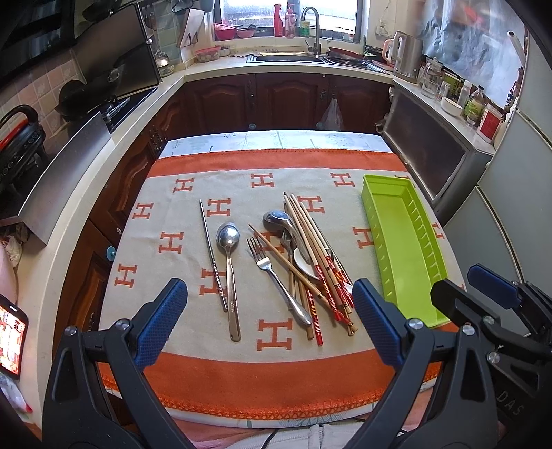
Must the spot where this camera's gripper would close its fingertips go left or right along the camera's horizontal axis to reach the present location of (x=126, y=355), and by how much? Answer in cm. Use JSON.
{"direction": "left", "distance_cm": 5.1}

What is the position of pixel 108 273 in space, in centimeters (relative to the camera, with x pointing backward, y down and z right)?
(-38.5, 13.3, -38.5)

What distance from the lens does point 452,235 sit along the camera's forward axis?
598 millimetres

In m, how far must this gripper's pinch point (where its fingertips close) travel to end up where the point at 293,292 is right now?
0.178

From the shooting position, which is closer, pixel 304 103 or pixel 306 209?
pixel 306 209

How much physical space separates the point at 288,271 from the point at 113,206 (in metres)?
0.444

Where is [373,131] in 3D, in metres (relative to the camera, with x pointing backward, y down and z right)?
(-1.077, -0.506, 0.610)

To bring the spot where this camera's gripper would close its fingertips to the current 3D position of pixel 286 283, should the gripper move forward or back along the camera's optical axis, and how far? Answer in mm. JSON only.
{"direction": "forward", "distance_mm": 172}

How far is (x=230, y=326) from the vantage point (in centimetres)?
26.0

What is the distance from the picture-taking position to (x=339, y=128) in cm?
101.9

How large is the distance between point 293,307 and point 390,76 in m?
1.206

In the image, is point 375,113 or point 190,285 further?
point 375,113

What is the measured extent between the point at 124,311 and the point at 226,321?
0.178 m

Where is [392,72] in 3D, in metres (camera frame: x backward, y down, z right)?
(-0.900, -0.869, 0.735)

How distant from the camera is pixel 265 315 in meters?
0.272

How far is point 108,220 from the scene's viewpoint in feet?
1.313

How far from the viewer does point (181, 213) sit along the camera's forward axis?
1.266 ft

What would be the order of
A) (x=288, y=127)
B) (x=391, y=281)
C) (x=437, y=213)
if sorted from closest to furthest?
(x=391, y=281)
(x=437, y=213)
(x=288, y=127)

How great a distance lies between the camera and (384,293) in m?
0.275

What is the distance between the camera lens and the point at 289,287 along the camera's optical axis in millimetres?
296

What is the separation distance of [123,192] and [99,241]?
16.1cm

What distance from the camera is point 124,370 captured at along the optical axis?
0.043 m

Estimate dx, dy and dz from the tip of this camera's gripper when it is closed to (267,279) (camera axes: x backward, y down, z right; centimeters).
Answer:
(-17.5, 5.8, -0.4)

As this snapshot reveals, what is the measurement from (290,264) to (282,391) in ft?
0.613

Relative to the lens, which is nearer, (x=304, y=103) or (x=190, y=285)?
(x=190, y=285)

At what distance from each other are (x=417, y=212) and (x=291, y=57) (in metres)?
1.105

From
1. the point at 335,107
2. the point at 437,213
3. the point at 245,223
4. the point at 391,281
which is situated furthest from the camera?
the point at 335,107
